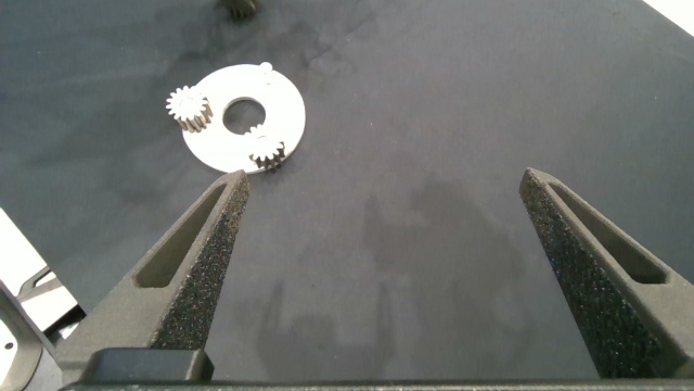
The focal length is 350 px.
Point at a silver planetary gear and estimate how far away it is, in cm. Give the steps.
Position in the image: (189, 104)
Opposite edges: (174, 92), (205, 126)
Size in the image = √((205 - 174)² + (126 - 92)²) = 46 px
True size ≈ 4.8 cm
Depth = focal length × true size / size in the image = 350 × 4.8 / 46 = 36.5 cm
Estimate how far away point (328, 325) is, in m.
0.350
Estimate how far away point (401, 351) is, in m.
0.348
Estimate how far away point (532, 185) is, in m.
0.118
